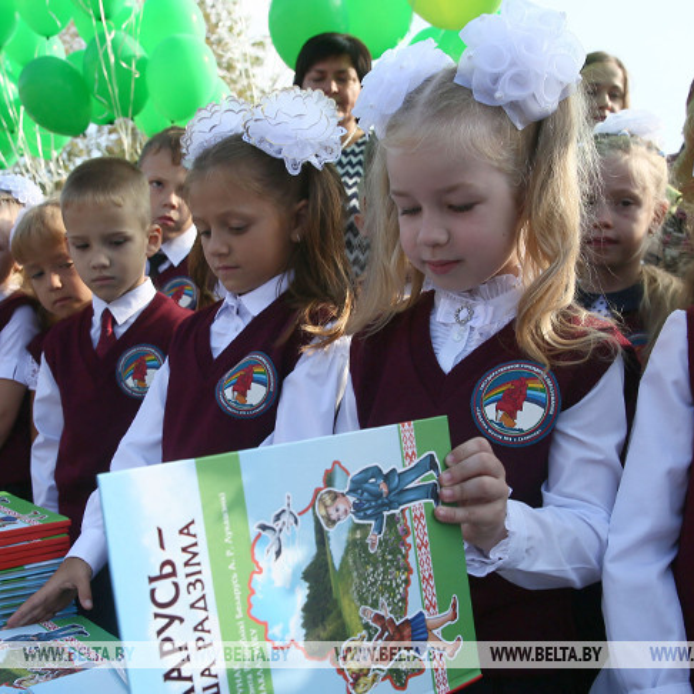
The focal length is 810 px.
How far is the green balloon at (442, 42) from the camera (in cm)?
409.8
